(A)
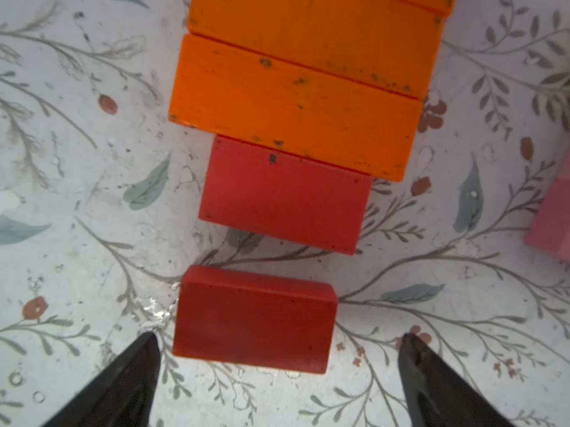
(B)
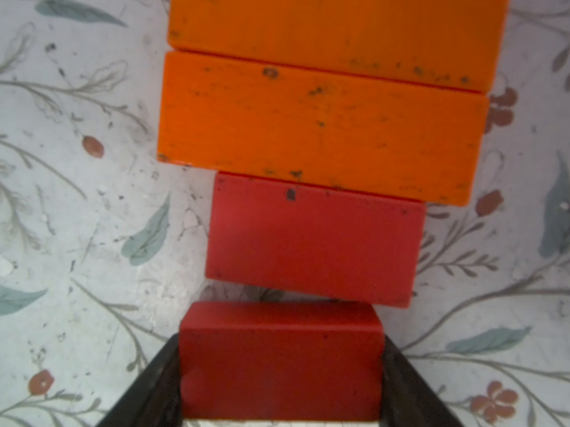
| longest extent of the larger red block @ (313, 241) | 6 cm |
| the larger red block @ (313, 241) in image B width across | 3 cm |
